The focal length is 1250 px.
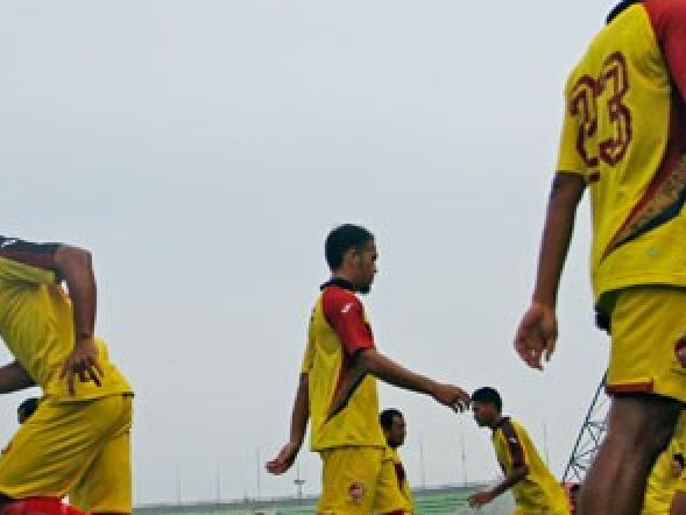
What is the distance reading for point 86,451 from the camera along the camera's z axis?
5.48 metres

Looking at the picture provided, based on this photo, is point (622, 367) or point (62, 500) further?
point (62, 500)

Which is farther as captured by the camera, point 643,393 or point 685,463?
point 685,463

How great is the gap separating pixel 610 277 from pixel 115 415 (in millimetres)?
2708

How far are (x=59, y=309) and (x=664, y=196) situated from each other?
3.02m

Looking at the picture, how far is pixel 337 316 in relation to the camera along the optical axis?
21.6ft

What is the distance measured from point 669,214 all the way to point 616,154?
29 centimetres

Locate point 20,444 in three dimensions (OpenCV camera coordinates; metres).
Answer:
(-1.36, 0.79, 5.32)

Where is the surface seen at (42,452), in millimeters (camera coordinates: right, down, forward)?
(-1266, 823, 5326)

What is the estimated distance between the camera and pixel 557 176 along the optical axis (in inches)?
157

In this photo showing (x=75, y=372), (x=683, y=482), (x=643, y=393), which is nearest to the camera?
(x=643, y=393)

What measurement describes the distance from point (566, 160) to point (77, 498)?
304cm

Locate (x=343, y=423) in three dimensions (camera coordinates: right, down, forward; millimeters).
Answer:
(1, 926, 6993)

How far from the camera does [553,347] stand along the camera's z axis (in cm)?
382

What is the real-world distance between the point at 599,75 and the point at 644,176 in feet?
1.34

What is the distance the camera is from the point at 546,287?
3833 millimetres

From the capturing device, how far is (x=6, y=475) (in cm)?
529

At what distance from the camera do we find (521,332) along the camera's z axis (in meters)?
3.81

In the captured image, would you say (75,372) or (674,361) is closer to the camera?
(674,361)

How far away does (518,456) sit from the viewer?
9.54m

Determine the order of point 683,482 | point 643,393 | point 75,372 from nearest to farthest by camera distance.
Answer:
point 643,393 < point 75,372 < point 683,482

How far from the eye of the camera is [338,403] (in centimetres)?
696

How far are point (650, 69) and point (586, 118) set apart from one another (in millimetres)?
288
